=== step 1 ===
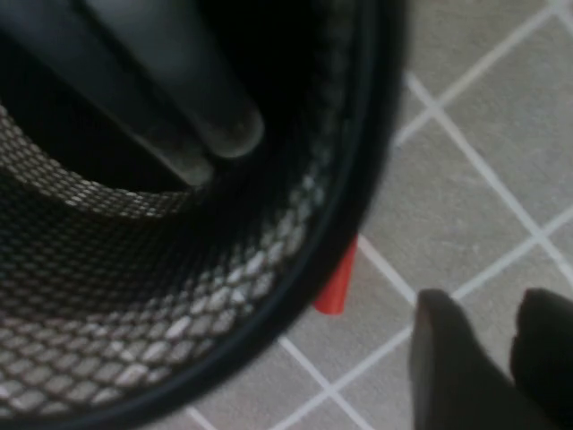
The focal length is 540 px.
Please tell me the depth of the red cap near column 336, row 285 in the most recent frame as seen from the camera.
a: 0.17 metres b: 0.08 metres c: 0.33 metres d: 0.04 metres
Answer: a
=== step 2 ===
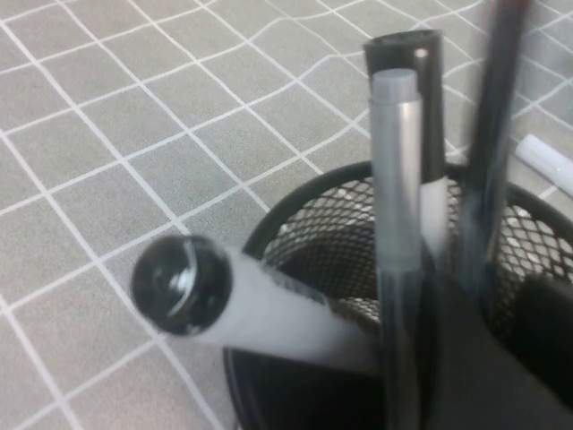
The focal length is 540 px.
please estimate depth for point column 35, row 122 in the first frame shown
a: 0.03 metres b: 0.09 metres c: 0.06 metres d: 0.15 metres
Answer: d
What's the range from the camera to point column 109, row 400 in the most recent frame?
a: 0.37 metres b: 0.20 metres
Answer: b
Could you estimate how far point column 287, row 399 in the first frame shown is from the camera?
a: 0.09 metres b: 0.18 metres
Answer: b
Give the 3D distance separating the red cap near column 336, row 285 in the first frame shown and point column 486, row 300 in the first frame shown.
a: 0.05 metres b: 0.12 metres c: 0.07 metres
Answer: a
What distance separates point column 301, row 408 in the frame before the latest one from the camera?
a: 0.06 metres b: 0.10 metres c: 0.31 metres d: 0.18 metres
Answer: d
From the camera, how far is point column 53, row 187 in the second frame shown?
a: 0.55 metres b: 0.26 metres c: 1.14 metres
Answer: b
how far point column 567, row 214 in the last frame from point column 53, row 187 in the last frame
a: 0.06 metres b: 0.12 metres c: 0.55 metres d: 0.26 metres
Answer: d
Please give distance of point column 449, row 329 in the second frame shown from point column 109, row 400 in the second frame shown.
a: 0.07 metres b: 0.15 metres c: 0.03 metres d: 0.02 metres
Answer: b
